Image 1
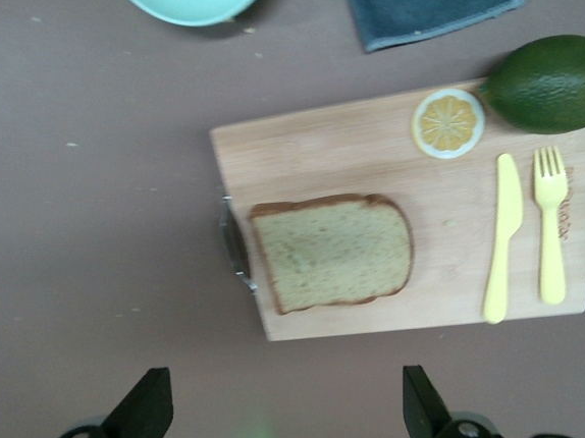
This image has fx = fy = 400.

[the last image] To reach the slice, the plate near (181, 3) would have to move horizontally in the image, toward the right.
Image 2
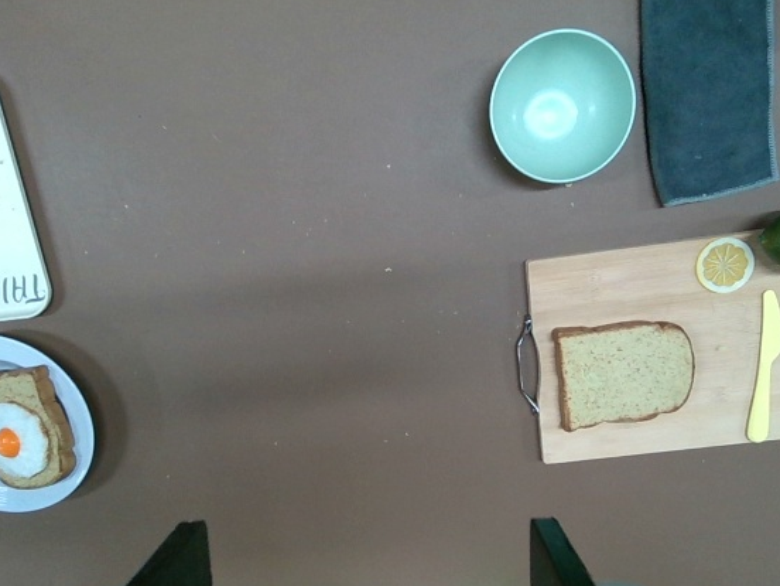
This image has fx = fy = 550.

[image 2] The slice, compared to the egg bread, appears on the right side in the image.
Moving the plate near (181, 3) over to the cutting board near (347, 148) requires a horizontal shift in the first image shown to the right.
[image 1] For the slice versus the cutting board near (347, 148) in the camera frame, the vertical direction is down.
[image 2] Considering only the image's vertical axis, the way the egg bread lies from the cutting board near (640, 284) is down.
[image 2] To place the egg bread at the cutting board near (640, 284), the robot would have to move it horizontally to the right in the image.
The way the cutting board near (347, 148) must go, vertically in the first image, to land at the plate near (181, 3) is up.
